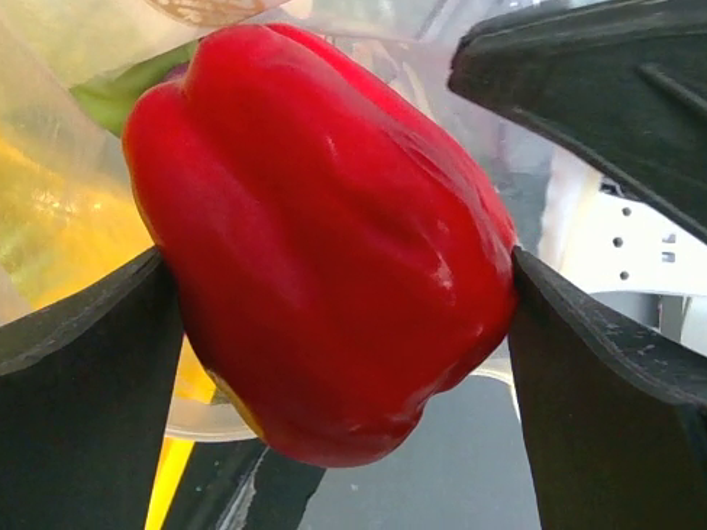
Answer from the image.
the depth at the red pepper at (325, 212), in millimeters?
111
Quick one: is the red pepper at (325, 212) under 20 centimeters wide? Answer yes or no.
yes
